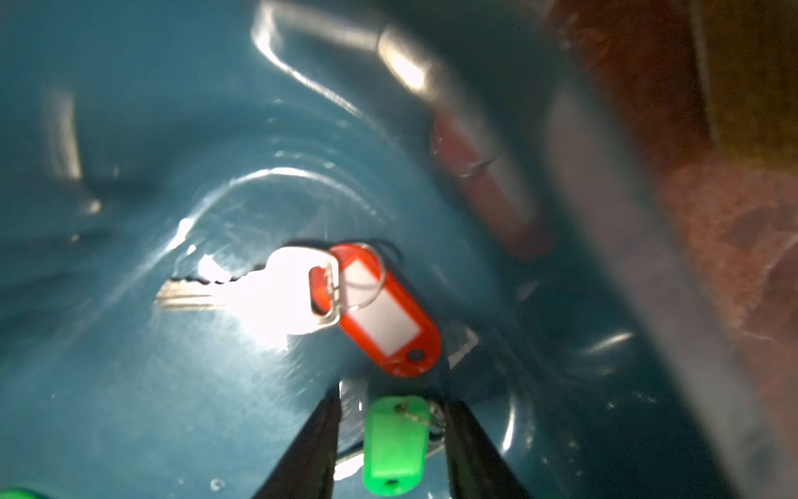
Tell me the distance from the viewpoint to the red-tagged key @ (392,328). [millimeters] From the viewpoint of this photo, the red-tagged key @ (392,328) is 87 mm away.
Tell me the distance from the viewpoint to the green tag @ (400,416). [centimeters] In this image, the depth of the green tag @ (400,416) is roughly 9.4 cm.
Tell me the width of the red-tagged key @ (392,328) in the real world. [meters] The red-tagged key @ (392,328) has a width of 0.022 m.
